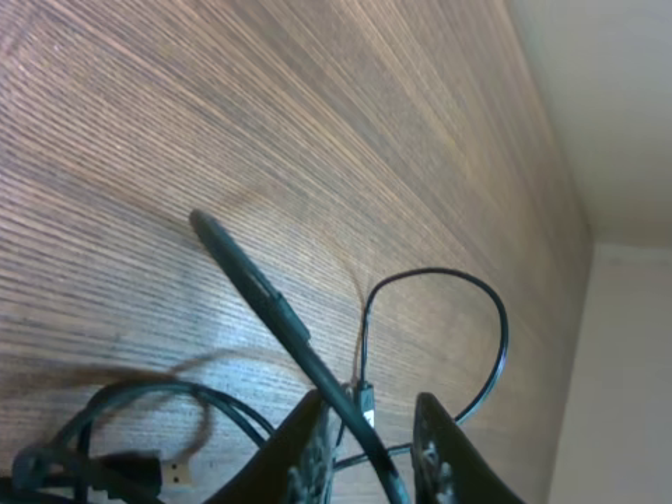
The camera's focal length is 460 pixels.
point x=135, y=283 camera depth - 179 millimetres
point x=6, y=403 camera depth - 152 millimetres
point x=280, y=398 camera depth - 243 millimetres
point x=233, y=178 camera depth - 208 millimetres
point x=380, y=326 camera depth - 307 millimetres
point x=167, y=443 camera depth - 196 millimetres
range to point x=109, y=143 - 168 millimetres
